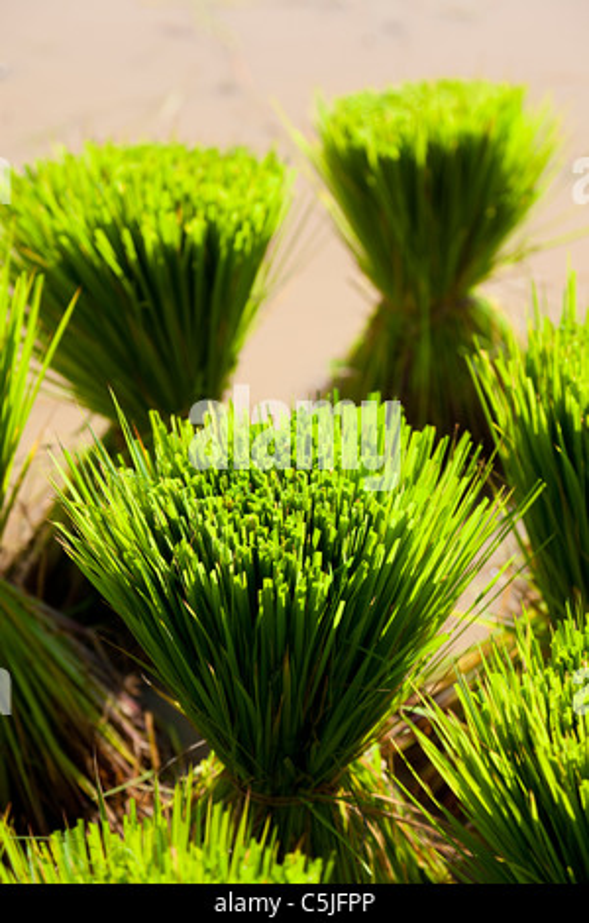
* **object width the tied seedling bundle at (285, 601) (feet):** 0.9
* **line length the rice plant tuft at (430, 228) to the tied seedling bundle at (285, 601) (feet):** 2.2
* **camera-to-rice plant tuft at (430, 228) distance (feet):** 5.6
* **the tied seedling bundle at (285, 601) range from camera (feet):** 3.7
